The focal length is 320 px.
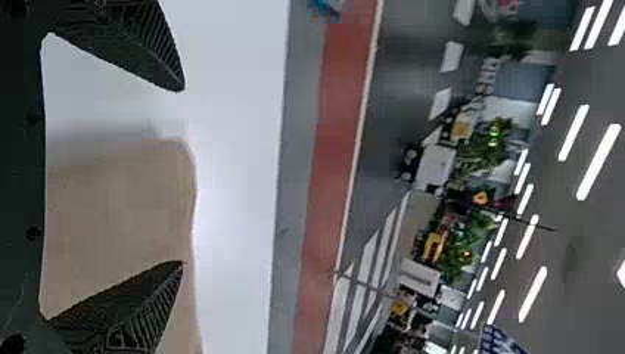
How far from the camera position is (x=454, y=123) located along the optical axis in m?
8.105

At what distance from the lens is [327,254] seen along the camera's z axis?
10.870 feet

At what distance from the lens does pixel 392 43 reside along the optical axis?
3219 mm

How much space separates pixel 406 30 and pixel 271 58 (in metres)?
3.566

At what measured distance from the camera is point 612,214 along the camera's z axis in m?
3.966

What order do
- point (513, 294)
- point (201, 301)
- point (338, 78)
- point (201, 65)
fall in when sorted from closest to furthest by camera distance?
point (201, 65), point (201, 301), point (338, 78), point (513, 294)

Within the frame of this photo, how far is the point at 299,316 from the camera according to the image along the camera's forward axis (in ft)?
10.197

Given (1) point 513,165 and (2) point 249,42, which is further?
(1) point 513,165

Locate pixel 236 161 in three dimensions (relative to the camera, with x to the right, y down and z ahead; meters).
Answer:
(-0.096, -0.018, 0.404)

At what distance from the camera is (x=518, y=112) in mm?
13007

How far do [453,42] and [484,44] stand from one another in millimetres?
6233

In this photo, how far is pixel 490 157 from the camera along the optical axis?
8.130m

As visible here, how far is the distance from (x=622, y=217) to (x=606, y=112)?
2.605 m

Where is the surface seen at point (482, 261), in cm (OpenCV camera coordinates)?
(729.9, 369.8, 1361.7)

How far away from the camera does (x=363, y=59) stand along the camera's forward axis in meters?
2.691

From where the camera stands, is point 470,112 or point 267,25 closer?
point 267,25

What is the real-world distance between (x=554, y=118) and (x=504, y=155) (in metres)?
2.601

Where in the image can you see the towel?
(117, 221)
